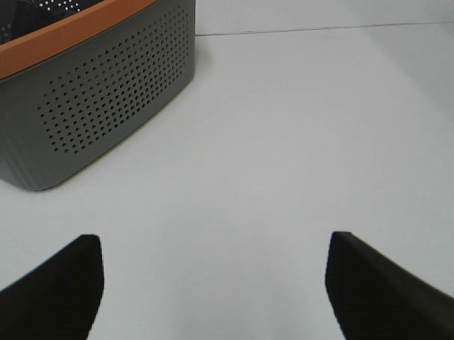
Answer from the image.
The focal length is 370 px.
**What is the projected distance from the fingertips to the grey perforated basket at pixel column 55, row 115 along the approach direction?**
The grey perforated basket at pixel column 55, row 115 is 11.4 inches ahead.

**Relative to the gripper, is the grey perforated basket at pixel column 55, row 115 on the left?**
yes

